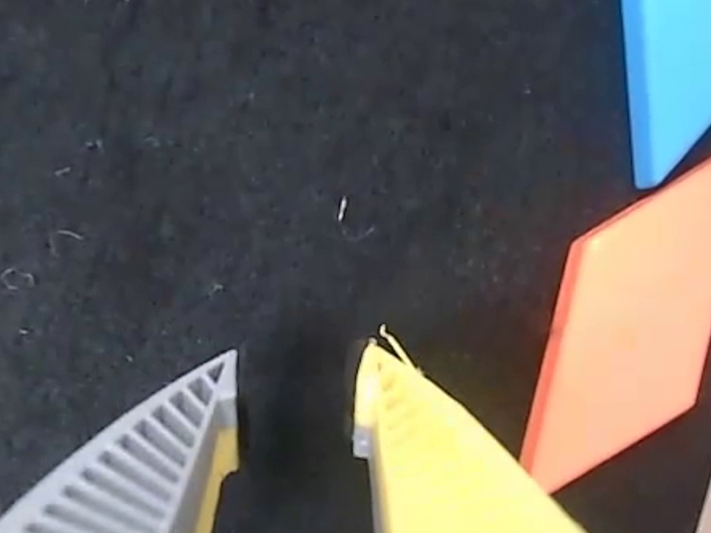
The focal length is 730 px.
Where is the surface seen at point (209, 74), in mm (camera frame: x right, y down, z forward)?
(-27, -36, 133)

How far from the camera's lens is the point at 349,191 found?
5.32 inches

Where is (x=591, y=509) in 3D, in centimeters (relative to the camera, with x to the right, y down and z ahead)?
(4.3, 4.4, 13.8)

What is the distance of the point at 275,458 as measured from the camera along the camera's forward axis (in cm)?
13.4

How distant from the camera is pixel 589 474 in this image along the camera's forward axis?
13.8 cm

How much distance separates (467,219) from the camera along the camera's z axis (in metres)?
0.137

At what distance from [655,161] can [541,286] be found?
29mm

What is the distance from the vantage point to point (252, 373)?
13.4cm

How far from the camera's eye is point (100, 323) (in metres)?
0.131

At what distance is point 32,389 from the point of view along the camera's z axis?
0.428 ft

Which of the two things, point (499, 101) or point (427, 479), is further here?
point (499, 101)

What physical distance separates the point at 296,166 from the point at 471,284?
3.9 cm

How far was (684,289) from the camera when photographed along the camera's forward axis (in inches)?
5.19

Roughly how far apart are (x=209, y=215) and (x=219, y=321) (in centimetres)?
2.0

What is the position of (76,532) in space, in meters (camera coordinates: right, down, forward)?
(-0.033, 0.032, 0.084)

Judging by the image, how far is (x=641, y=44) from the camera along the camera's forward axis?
0.440 feet

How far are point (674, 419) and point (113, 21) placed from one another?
126 mm

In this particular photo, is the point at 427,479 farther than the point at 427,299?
No

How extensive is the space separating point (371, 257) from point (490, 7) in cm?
5.1

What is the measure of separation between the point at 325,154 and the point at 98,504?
0.073 meters
